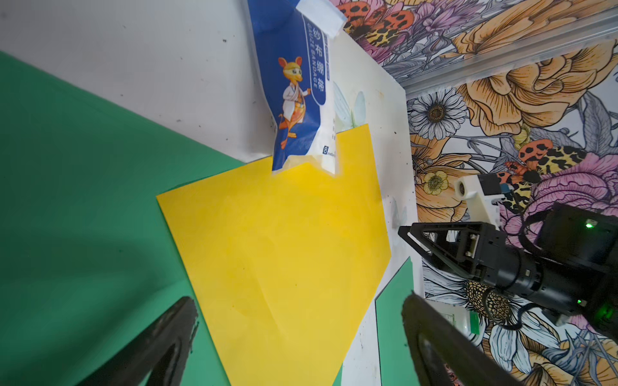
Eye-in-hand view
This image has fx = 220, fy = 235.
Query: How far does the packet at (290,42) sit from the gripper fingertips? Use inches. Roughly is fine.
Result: 6 inches.
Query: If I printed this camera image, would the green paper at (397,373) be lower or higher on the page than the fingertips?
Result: Lower.
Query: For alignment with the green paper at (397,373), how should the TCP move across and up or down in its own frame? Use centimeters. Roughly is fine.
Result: Right 15 centimeters, down 32 centimeters.
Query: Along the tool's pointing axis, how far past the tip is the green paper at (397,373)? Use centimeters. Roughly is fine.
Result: 12 centimeters.
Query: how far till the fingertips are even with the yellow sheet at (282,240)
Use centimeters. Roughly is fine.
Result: 7 centimeters.
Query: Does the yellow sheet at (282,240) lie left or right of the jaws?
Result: Left.
